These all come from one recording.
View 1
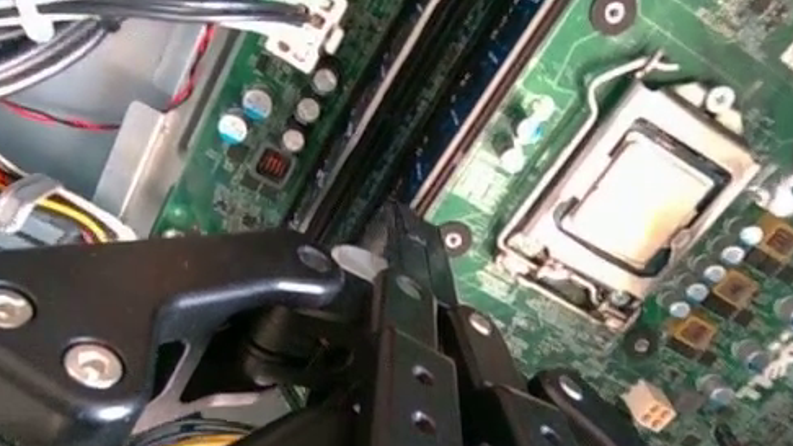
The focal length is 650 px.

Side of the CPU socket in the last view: right.
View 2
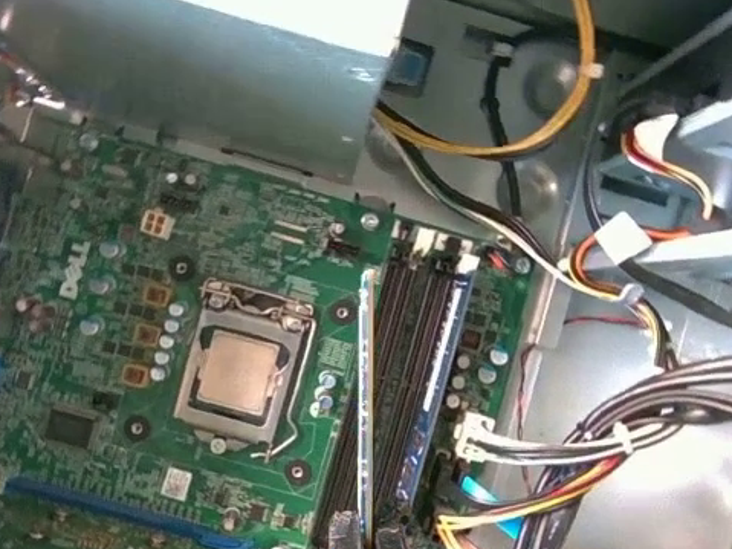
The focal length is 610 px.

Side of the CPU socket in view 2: left.
